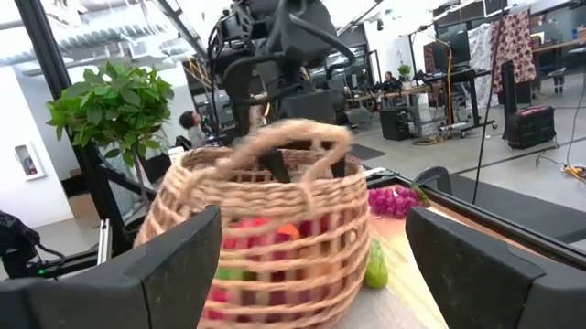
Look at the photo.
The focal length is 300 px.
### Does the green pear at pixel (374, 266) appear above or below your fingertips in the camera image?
Below.

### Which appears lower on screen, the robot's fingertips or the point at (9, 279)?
The point at (9, 279).

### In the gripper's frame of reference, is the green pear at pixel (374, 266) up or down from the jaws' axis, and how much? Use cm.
Down: 21.7 centimetres.

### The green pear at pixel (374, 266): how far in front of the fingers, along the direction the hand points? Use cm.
23.6 centimetres.

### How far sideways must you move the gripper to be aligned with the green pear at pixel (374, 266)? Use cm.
Right: 10.3 centimetres.

